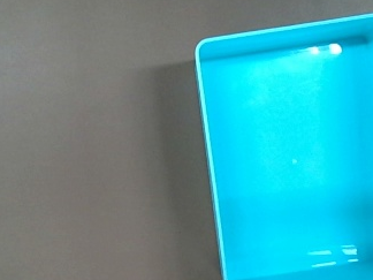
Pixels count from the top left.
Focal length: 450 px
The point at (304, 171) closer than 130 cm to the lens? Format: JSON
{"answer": true}
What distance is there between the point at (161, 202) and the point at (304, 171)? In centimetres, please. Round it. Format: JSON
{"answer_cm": 19}
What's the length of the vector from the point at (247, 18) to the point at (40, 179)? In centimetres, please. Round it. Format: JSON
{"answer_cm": 34}
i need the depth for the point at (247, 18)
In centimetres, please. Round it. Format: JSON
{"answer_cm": 59}
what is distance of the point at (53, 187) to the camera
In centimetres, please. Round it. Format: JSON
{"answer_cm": 58}
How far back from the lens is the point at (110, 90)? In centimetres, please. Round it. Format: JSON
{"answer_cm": 58}
